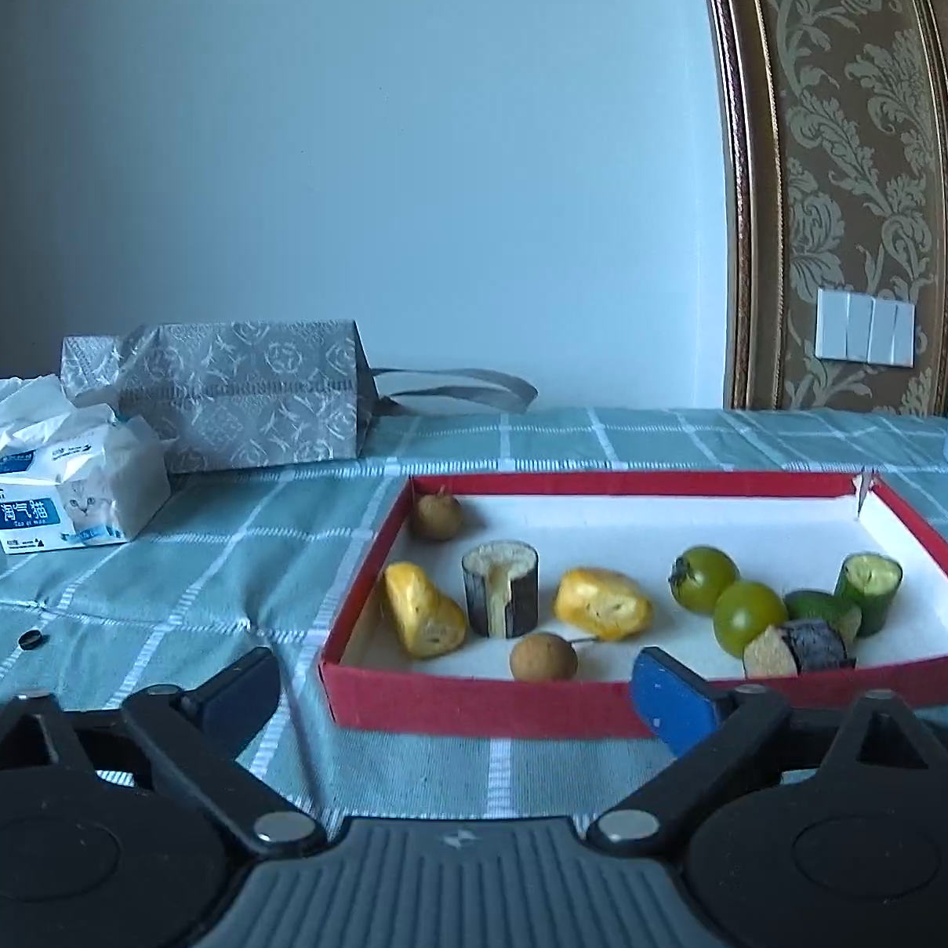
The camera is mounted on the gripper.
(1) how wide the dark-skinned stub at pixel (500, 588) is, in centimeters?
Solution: Roughly 3.3 cm
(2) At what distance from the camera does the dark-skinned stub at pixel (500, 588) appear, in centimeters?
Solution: Roughly 25.6 cm
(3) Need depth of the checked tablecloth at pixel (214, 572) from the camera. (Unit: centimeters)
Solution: Roughly 33.7 cm
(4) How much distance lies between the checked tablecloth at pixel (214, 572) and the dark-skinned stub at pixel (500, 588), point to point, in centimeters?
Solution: Roughly 18.6 cm
